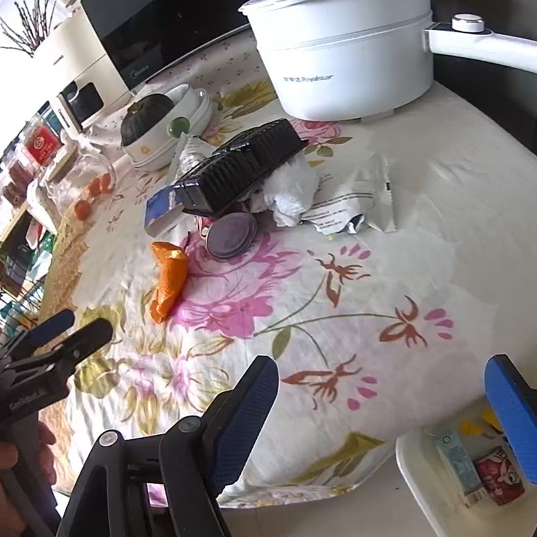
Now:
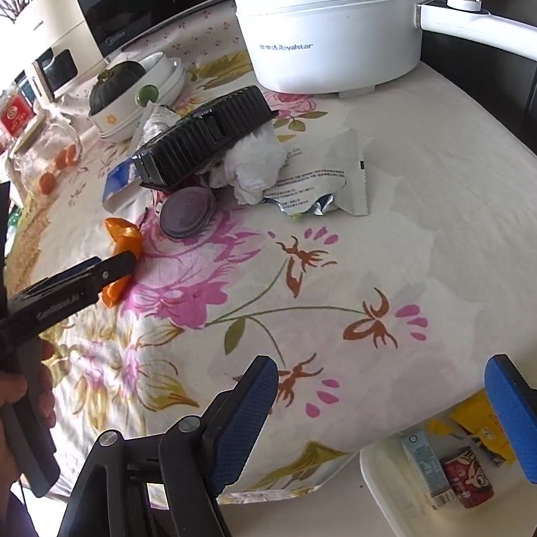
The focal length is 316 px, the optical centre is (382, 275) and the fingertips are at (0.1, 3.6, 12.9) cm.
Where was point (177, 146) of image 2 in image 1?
[220, 177]
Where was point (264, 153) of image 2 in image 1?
[299, 180]
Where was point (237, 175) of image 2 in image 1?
[276, 201]
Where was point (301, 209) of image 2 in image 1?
[336, 229]
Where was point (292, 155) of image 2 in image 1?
[323, 180]
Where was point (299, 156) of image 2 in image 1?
[330, 181]
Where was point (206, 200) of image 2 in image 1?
[248, 224]
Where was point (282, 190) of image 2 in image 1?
[318, 213]
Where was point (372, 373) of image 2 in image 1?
[405, 369]
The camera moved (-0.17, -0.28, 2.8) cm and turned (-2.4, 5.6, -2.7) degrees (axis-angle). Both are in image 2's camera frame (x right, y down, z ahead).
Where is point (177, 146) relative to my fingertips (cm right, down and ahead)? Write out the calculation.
Same point in image 1: (220, 177)
Lens distortion: too large to triangulate
Depth: about 16.7 cm
Right of the camera: about -13.8 cm
Down from the camera: about -8.7 cm
Offset = (right, down, depth) - fingertips = (-13.8, -8.7, 16.7) - (0.1, 3.6, 12.9) = (-13.9, -12.3, 3.8) cm
Between the fingers? no
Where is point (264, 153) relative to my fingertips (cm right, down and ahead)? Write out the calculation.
Same point in image 1: (299, 180)
Lens distortion: too large to triangulate
Depth: about 20.6 cm
Right of the camera: about -8.6 cm
Down from the camera: about -8.9 cm
Offset = (right, down, depth) - fingertips = (-8.6, -8.9, 20.6) - (0.1, 3.6, 12.9) = (-8.7, -12.5, 7.7) cm
Between the fingers? no
